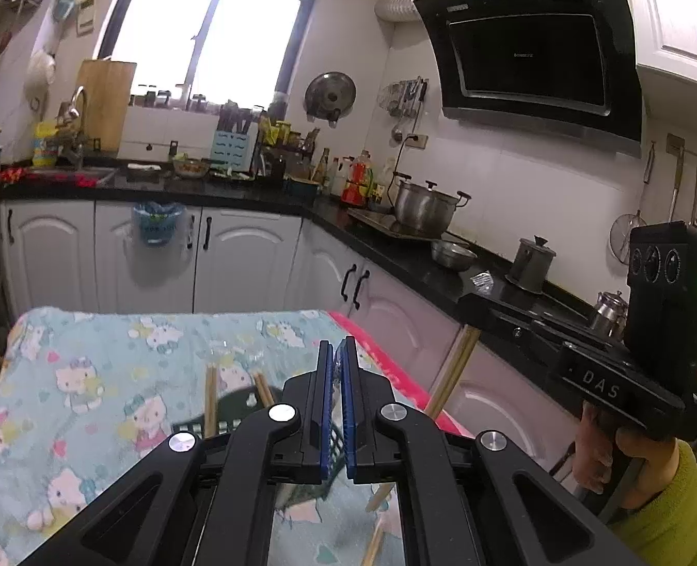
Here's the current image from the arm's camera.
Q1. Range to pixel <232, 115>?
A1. 55.6 inches

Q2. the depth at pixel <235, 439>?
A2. 2.6 inches

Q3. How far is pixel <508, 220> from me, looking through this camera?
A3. 43.9 inches

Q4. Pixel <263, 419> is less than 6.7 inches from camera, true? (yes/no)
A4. yes

